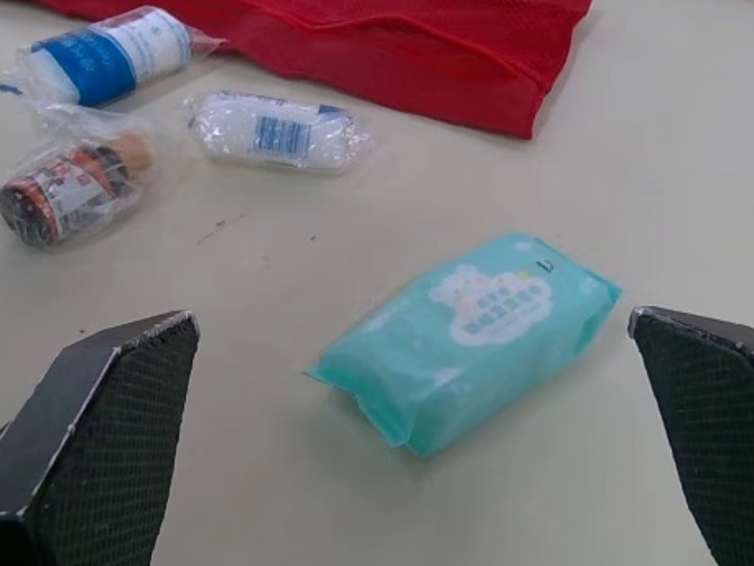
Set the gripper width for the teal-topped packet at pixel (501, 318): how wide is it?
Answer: About 5.0 centimetres
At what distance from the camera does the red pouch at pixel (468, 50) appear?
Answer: About 34.9 centimetres
